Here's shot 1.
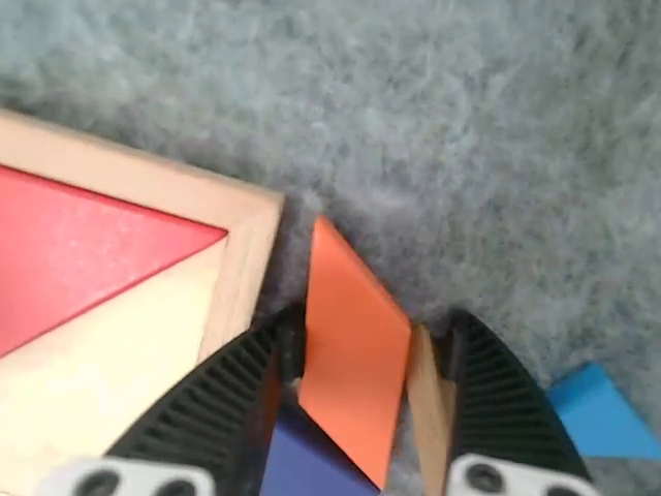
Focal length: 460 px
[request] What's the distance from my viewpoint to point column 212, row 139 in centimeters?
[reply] 10.8 cm
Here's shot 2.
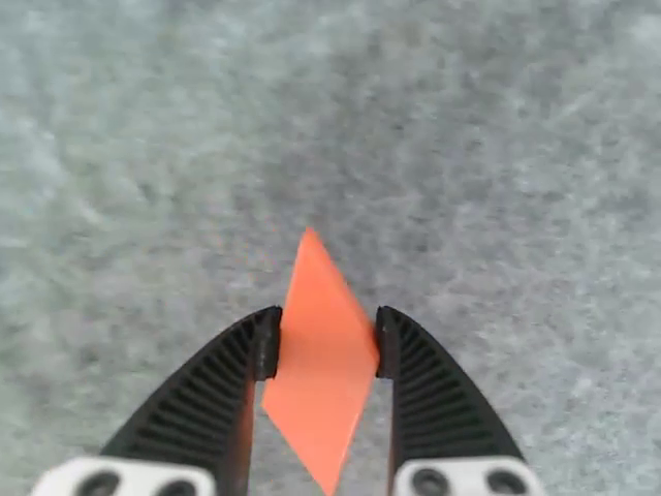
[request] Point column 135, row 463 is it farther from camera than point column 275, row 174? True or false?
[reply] false
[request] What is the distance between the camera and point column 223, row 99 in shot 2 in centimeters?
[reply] 14.4 cm
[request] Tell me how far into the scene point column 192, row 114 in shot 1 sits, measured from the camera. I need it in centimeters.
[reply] 10.6 cm
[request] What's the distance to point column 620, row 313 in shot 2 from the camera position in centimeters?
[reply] 16.8 cm
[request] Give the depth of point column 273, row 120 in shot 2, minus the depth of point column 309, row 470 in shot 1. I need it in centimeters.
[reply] 2.3 cm
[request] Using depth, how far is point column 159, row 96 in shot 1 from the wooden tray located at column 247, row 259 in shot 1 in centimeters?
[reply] 4.2 cm
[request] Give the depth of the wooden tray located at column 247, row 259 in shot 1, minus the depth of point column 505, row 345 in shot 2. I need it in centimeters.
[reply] -6.2 cm
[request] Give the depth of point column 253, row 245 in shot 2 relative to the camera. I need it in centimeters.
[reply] 15.3 cm
